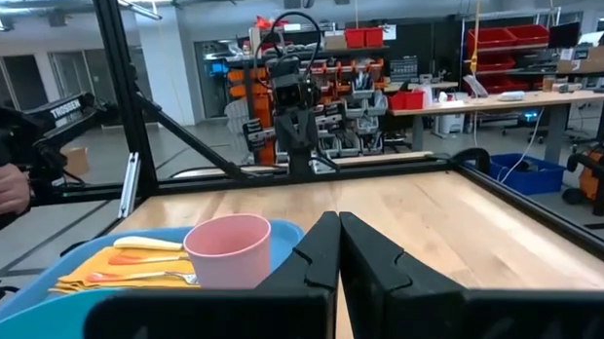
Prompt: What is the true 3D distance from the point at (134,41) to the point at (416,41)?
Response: 3.78 m

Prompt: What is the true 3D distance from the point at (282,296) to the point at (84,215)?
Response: 3.15 m

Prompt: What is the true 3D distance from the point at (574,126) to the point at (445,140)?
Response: 1.49 m

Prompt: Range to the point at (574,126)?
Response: 3.47 m

